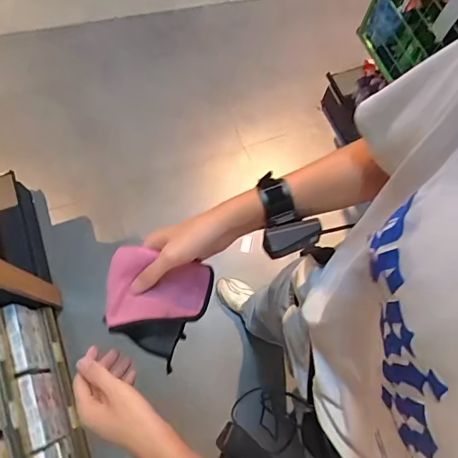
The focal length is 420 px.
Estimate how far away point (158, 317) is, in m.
0.50
